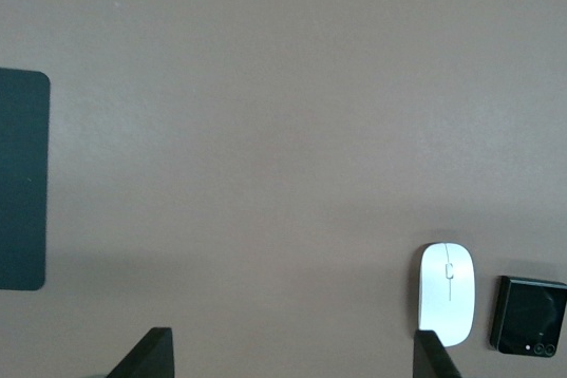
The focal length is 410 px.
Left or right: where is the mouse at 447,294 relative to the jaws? Right.
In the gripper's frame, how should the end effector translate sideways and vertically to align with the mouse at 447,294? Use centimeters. Right by 14.0 cm, down by 5.7 cm.
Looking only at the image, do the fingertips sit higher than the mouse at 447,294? No.
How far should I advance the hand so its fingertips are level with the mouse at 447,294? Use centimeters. 24.6 cm.
